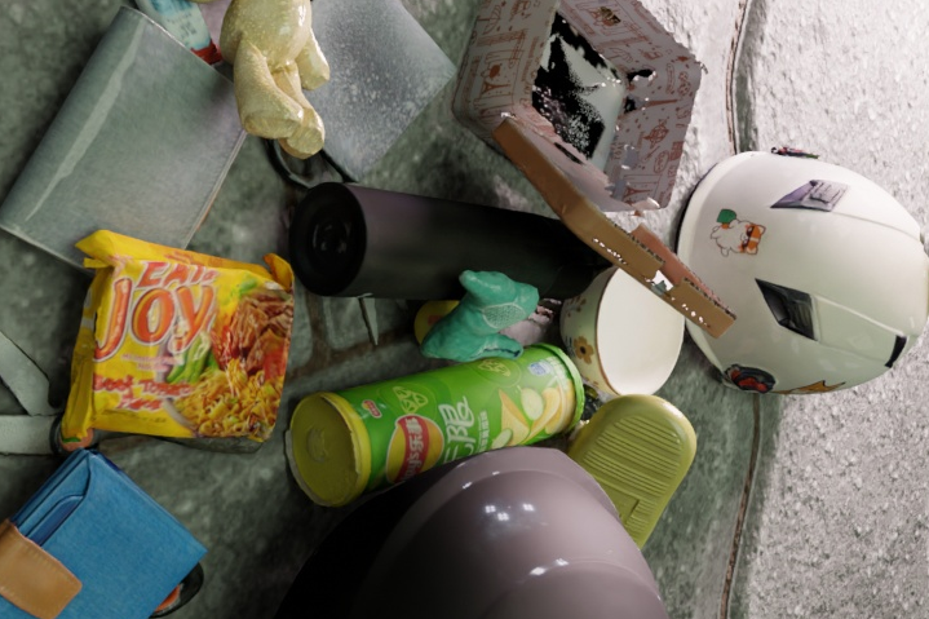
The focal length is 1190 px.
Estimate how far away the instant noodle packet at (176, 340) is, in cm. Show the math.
Edge pixels: (76, 338), (291, 338)
True size across the line of sight ≈ 11.5 cm
Apparent size = 291 − 76 = 215 px
Depth = focal length × true size ÷ apparent size = 1190 × 11.5 ÷ 215 = 63.7 cm
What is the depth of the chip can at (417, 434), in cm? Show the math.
Edge pixels: (289, 463), (577, 368)
True size across the line of sight ≈ 20.3 cm
Apparent size = √((577 − 289)² + (463 − 368)²) = 303 px
Depth = focal length × true size ÷ apparent size = 1190 × 20.3 ÷ 303 = 79.7 cm
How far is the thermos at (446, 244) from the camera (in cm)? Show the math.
Edge pixels: (288, 236), (607, 265)
True size across the line of sight ≈ 21.1 cm
Apparent size = √((607 − 288)² + (265 − 236)²) = 320 px
Depth = focal length × true size ÷ apparent size = 1190 × 21.1 ÷ 320 = 78.5 cm
